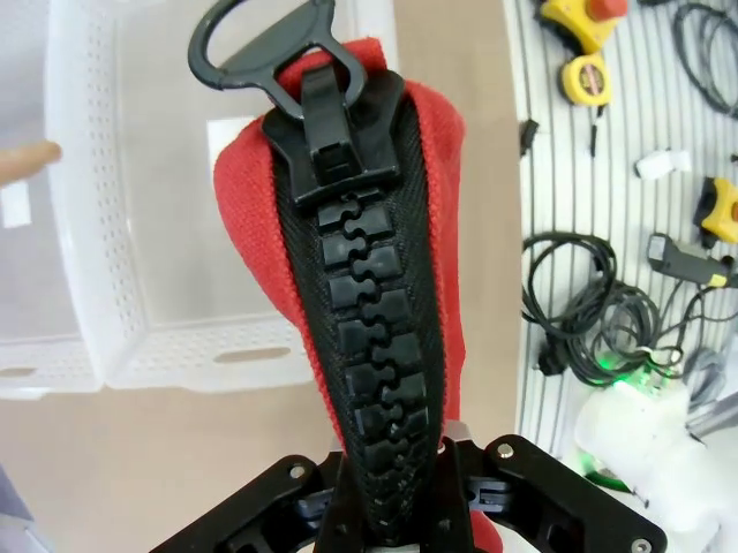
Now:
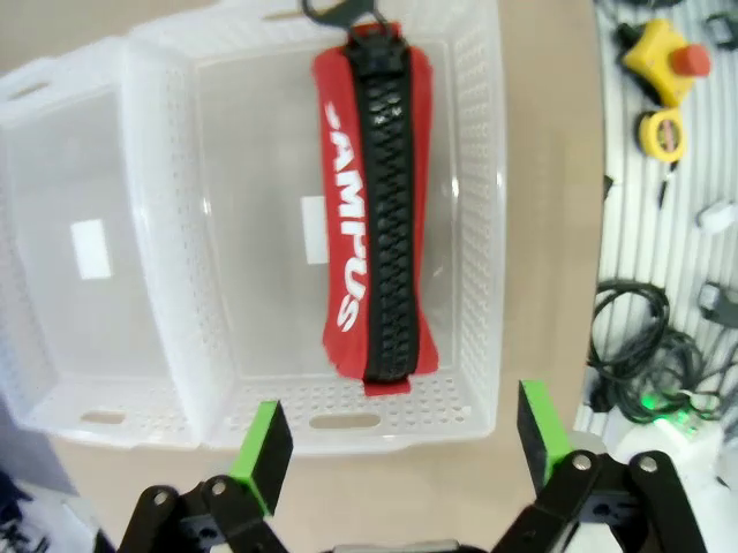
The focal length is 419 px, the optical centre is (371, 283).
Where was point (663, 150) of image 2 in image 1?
[588, 93]
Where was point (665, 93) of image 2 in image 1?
[585, 38]
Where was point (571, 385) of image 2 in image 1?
[509, 325]
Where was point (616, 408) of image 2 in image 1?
[569, 370]
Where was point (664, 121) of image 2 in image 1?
[586, 65]
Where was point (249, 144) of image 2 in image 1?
[160, 81]
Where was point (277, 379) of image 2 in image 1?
[187, 325]
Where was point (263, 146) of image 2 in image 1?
[172, 82]
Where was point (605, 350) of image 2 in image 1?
[551, 307]
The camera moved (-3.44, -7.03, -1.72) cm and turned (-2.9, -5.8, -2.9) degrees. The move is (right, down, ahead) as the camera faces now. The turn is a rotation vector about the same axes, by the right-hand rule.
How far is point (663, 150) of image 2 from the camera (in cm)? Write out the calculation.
In image 1: (588, 93)
Lens distortion: too large to triangulate
Depth by eye ≈ 37.4 cm
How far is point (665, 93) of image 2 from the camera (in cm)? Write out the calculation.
In image 1: (585, 38)
Lens distortion: too large to triangulate
Depth by eye ≈ 34.7 cm
